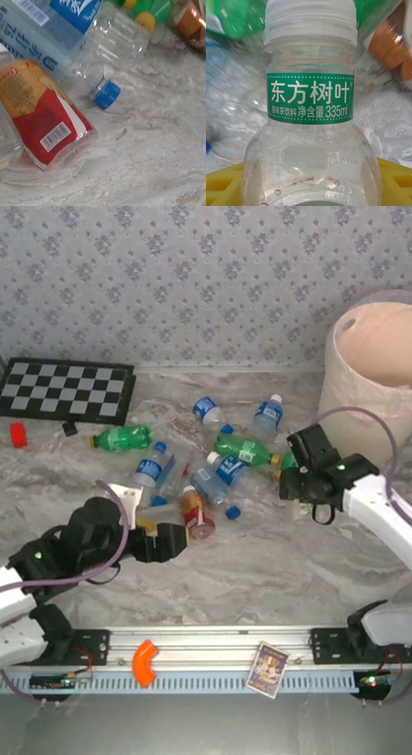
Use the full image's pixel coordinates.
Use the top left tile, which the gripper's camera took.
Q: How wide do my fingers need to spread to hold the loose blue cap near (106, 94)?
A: about 0.019 meters
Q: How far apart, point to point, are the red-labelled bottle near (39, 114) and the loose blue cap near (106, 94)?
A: about 0.093 meters
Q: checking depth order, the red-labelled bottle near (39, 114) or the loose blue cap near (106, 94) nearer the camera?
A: the red-labelled bottle
